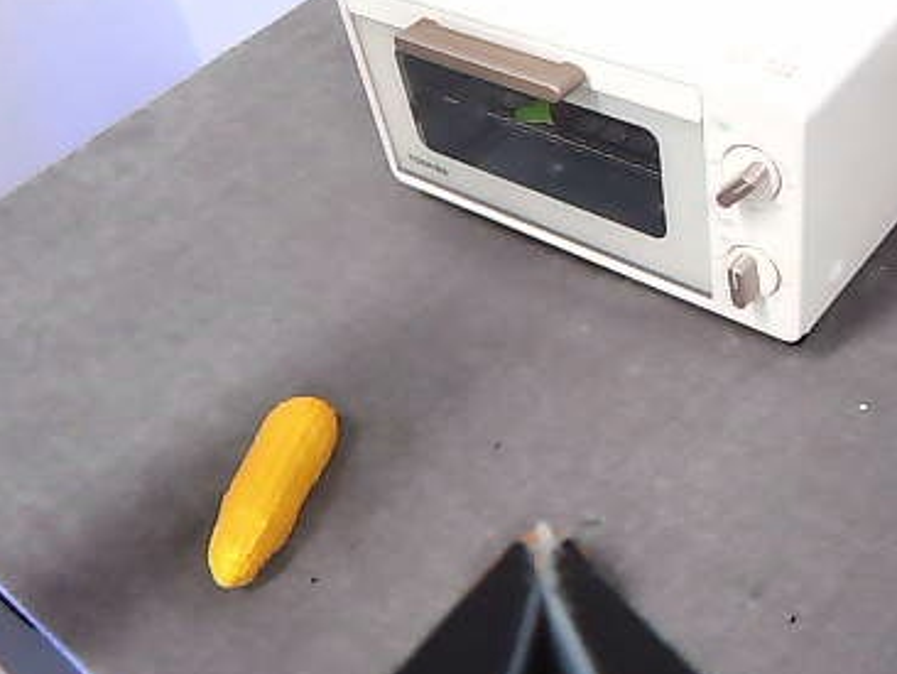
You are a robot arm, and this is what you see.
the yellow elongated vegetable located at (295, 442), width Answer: The physical width of the yellow elongated vegetable located at (295, 442) comes out to 44 mm.
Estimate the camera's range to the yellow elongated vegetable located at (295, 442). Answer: The distance between the camera and the yellow elongated vegetable located at (295, 442) comes out to 682 mm.
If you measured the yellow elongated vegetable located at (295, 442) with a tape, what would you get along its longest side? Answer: The longest visible dimension of the yellow elongated vegetable located at (295, 442) is 127 mm.
